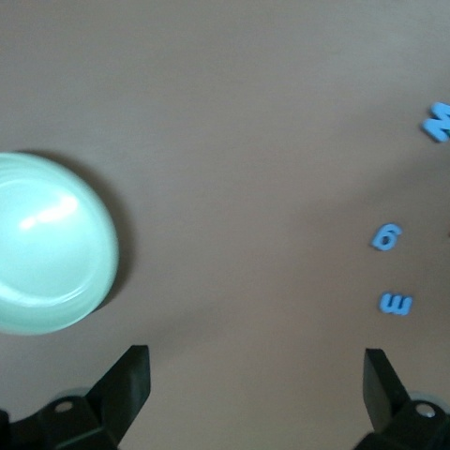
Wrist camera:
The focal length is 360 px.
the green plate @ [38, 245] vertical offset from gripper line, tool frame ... Up 2.3 cm
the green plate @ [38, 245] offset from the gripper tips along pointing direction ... 24.4 cm
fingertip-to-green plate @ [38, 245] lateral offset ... Left 26.2 cm
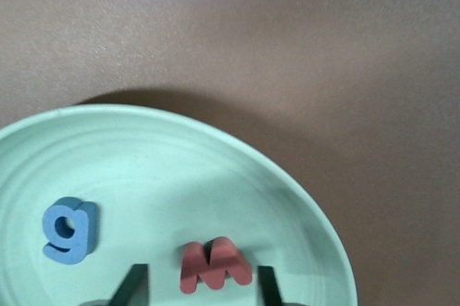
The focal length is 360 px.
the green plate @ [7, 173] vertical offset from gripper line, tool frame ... Up 5.5 cm
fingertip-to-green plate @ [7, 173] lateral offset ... Left 8.9 cm
